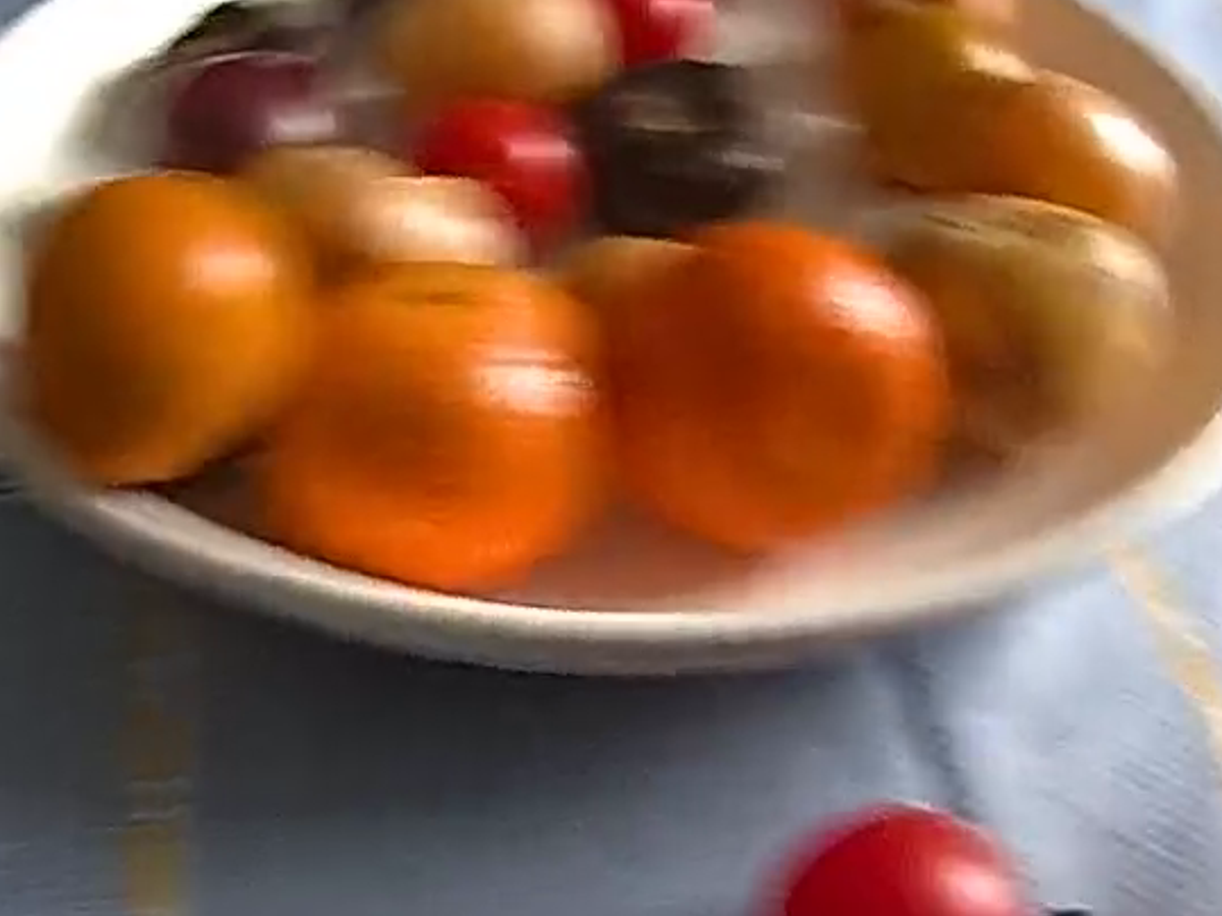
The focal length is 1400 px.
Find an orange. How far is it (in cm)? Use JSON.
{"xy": [438, 450], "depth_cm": 17.5}
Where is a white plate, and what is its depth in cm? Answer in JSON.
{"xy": [35, 121], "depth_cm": 26.8}
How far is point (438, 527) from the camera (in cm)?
17.8
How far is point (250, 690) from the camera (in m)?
0.202
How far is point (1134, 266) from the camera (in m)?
0.191
